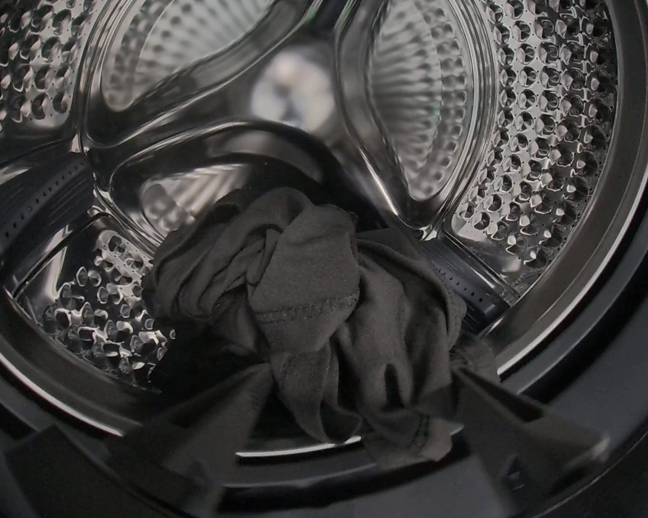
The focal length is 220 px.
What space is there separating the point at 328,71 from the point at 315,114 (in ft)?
0.138

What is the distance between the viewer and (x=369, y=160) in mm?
228

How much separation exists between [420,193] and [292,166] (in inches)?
6.95

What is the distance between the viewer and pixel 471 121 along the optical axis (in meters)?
0.232

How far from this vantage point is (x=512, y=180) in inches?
7.59

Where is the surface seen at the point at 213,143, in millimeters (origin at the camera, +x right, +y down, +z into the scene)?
(-110, -111, 189)

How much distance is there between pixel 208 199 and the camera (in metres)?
0.233

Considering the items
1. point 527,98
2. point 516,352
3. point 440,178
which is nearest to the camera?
point 516,352

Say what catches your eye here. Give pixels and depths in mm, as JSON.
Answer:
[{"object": "steel drum", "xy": [487, 99], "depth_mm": 199}]

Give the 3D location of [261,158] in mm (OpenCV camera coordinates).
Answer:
(-65, -100, 208)

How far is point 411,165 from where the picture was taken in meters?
0.252

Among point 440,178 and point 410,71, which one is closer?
point 410,71

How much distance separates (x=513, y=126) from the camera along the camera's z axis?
0.177 meters

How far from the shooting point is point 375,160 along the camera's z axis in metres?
0.230

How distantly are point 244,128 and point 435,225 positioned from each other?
0.279 m

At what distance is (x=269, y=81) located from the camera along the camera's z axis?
156 mm

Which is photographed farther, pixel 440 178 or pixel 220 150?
pixel 440 178

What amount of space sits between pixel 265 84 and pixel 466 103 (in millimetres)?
262
